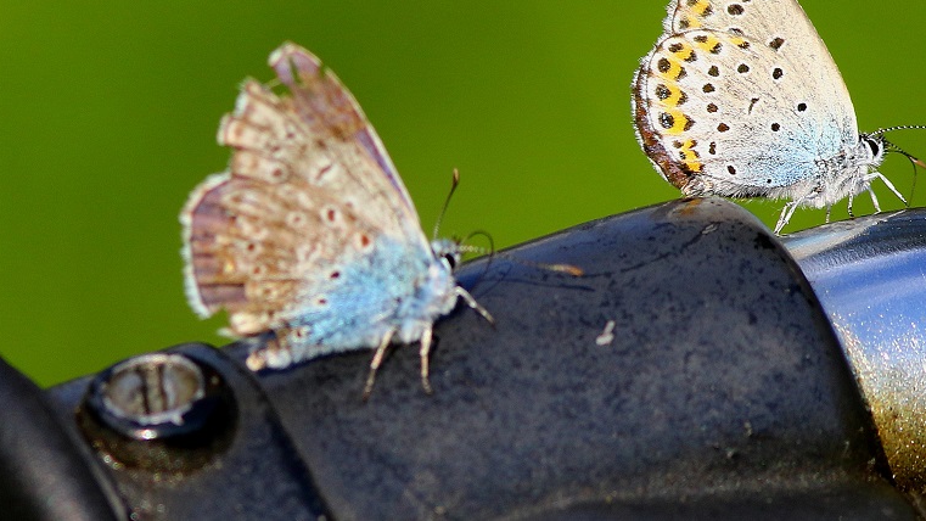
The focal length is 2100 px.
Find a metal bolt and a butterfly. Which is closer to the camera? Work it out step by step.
Metal bolt: at (157, 412), depth ≈ 11.0 cm
Butterfly: at (313, 230), depth ≈ 14.2 cm
Comparison: 11.0 < 14.2
Closer to the camera: metal bolt
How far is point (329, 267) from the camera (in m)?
0.14
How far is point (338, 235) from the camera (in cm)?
14.2
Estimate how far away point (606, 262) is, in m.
0.13
